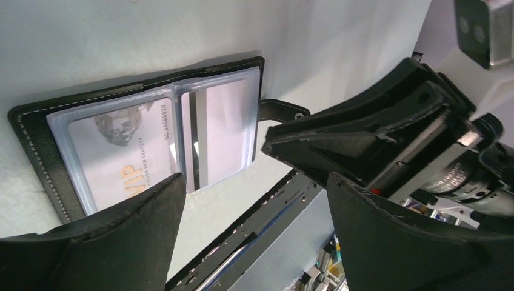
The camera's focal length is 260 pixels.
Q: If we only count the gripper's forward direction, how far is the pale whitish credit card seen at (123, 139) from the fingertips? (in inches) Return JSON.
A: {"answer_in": 0.6}
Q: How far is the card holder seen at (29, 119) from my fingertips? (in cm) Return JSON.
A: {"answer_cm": 11.0}
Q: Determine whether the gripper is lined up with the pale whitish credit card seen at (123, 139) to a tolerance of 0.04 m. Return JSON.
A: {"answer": false}
